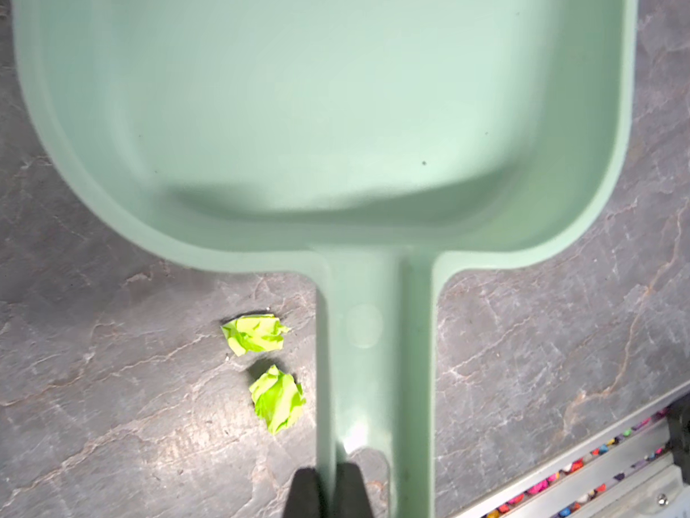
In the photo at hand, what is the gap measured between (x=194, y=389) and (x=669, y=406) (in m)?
0.386

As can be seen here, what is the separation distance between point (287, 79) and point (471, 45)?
0.182 ft

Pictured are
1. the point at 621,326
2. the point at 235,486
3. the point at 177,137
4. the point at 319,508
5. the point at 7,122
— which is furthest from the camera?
the point at 621,326

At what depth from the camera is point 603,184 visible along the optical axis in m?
0.103

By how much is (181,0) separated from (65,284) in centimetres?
14.6

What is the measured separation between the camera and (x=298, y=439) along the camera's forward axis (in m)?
0.224

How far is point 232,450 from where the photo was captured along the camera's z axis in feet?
0.689

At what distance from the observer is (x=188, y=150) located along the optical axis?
0.103m

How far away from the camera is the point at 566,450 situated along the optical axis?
1.006 ft

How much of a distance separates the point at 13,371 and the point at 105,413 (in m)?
0.046

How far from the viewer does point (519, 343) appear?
0.918 ft

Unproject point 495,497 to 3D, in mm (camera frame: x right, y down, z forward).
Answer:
(108, 162, 281)

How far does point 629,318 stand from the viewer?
0.319m

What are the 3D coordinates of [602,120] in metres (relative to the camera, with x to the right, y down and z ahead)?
(0.068, -0.034, 0.108)

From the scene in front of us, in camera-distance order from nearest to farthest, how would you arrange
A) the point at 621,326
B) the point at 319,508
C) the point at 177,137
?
the point at 319,508, the point at 177,137, the point at 621,326

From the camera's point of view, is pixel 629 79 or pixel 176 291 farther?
pixel 176 291

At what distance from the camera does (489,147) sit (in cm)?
12.3

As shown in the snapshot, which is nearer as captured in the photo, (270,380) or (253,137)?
(253,137)

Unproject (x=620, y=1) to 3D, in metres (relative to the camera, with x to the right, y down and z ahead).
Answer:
(0.071, -0.062, 0.106)

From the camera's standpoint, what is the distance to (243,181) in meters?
0.108

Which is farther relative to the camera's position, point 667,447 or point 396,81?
point 667,447

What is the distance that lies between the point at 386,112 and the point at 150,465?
0.661ft

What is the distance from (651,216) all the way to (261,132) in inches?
13.42
